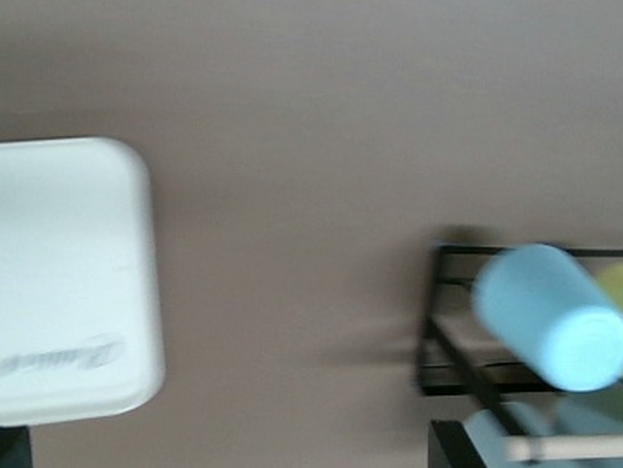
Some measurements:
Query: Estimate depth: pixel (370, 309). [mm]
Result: Somewhere near 557 millimeters.
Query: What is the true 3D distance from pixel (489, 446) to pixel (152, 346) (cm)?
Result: Approximately 25.8 centimeters.
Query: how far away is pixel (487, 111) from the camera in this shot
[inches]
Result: 20.5 inches.
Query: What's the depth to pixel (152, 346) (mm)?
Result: 525 millimeters.
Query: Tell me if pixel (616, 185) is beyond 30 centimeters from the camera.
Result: yes
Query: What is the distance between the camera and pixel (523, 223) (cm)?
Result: 56.1 centimeters from the camera.
